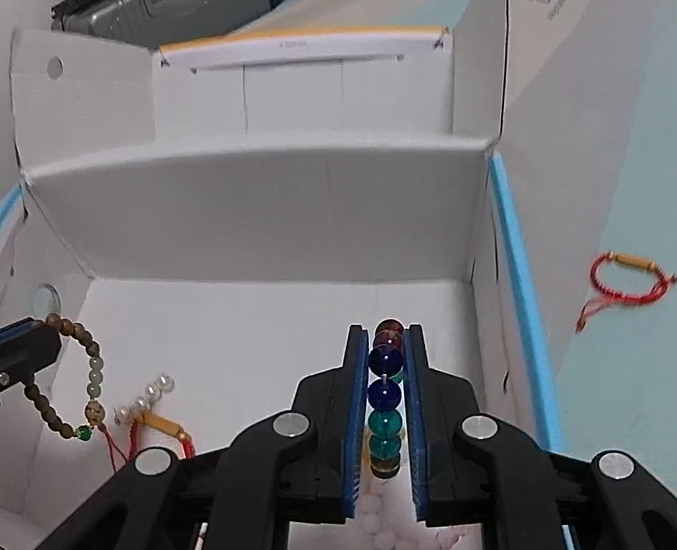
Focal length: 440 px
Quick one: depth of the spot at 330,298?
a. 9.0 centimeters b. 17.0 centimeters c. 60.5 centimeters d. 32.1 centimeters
d.
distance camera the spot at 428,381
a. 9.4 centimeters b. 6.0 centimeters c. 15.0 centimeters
a.
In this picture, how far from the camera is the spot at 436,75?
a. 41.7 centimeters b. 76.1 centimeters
a.
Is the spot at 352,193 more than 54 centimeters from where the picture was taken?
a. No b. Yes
a.
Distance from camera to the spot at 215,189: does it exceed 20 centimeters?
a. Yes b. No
a.
